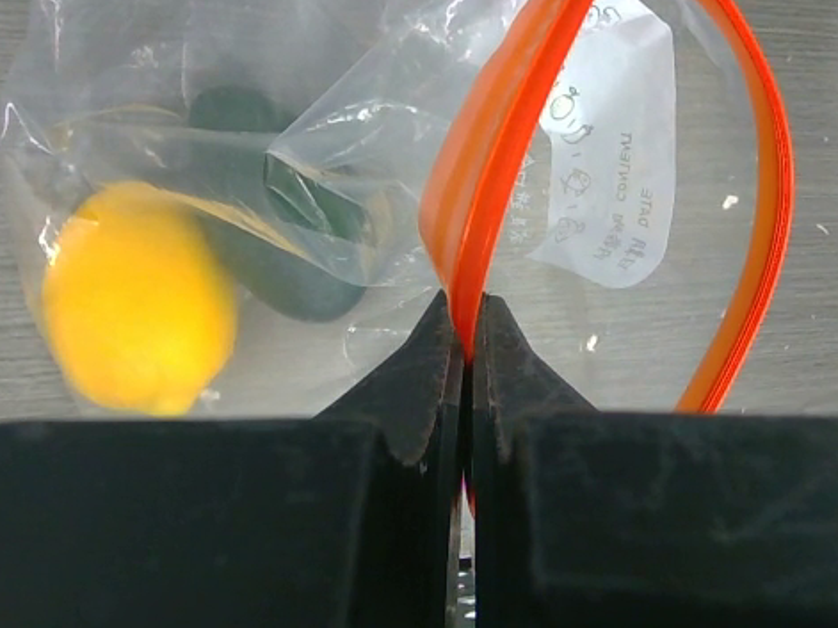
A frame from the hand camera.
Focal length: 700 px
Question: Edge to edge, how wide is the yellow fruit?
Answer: 7.7 cm.

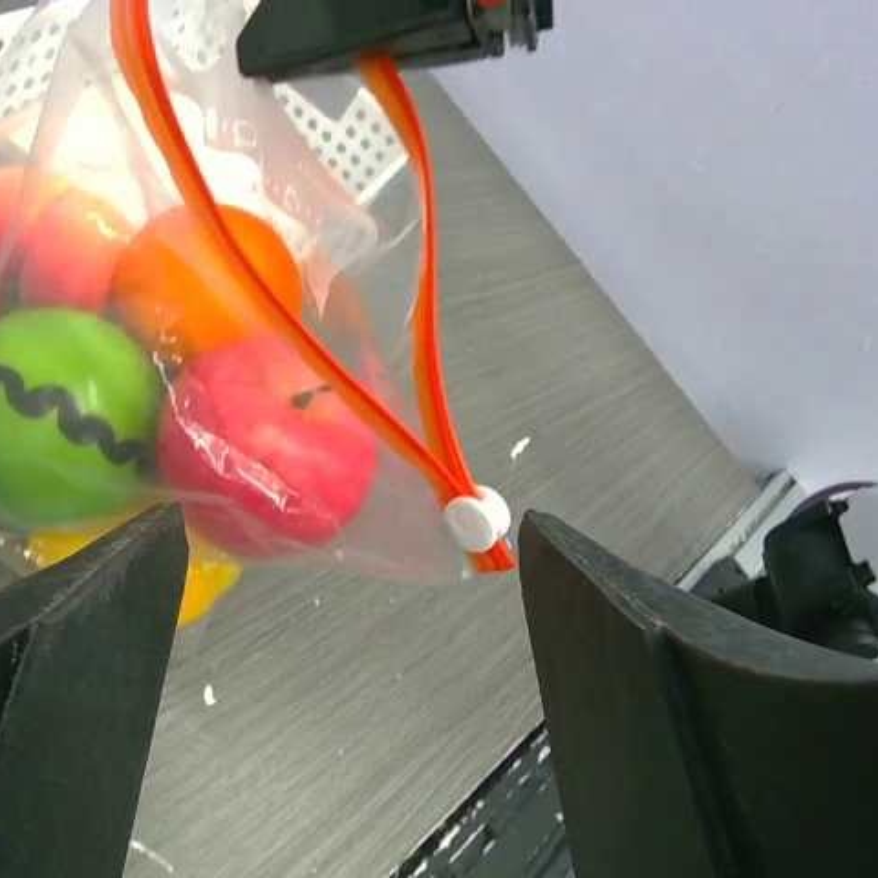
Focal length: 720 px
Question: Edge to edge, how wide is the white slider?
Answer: 1.6 cm.

